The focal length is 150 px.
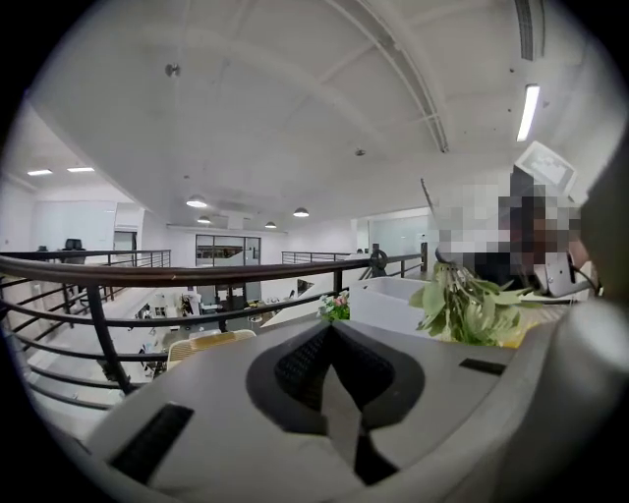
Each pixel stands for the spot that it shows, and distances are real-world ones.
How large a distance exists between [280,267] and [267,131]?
308.9 cm

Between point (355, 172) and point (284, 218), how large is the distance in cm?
341.7

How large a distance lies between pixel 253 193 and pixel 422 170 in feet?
16.508

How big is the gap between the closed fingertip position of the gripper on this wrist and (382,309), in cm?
31.6

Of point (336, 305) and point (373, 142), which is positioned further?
point (373, 142)

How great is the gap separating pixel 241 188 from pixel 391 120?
14.626ft

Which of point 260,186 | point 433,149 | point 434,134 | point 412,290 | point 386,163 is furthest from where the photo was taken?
point 260,186

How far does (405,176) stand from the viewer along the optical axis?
10.356 feet

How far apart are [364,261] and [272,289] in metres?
5.479

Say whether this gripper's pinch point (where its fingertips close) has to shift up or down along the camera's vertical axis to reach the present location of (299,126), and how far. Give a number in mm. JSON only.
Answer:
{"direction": "up", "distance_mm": 2421}

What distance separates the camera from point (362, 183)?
3.881 metres

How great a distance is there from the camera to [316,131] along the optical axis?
2489mm

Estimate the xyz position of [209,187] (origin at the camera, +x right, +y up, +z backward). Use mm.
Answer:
(-3555, 1878, -3664)

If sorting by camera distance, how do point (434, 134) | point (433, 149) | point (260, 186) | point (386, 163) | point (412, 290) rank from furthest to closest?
point (260, 186)
point (386, 163)
point (433, 149)
point (434, 134)
point (412, 290)

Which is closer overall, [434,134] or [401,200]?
[434,134]

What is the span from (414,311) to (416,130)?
11.571 ft

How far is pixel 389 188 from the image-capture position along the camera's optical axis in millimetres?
3441

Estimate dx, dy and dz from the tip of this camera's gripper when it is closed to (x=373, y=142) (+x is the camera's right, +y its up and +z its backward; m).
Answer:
(1.036, 2.340, -2.613)

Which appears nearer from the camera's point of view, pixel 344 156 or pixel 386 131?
pixel 386 131

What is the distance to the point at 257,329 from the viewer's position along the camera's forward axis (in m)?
0.551

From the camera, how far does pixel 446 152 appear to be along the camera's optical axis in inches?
97.02

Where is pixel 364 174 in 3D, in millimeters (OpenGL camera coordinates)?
(1078, 2076, -3829)

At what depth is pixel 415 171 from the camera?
9.834 feet

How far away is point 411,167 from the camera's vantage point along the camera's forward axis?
304.4 cm

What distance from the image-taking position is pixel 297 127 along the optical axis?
237.8cm

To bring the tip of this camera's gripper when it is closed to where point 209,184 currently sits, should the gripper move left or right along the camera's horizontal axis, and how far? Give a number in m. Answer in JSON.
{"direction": "left", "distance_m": 3.463}

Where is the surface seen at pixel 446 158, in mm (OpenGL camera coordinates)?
(2760, 2049, -2490)
